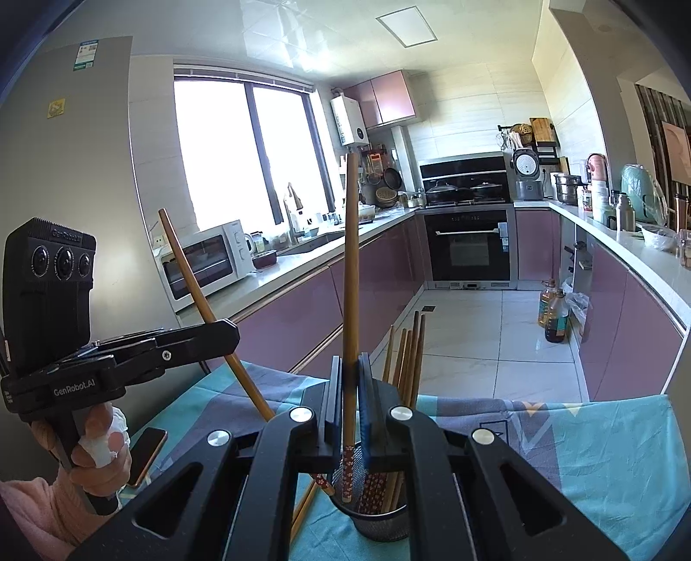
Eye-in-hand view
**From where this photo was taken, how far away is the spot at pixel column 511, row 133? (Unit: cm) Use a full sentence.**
The camera is separated from the spot at pixel column 511, row 133 by 178.3 cm.

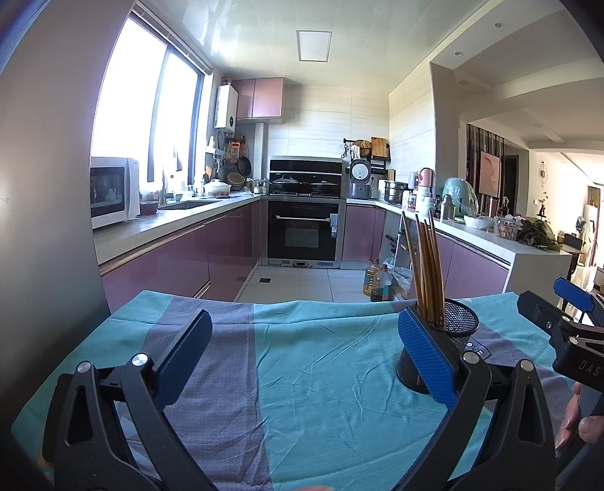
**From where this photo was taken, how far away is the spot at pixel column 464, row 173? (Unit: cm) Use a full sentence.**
The camera is separated from the spot at pixel column 464, row 173 by 277.9 cm.

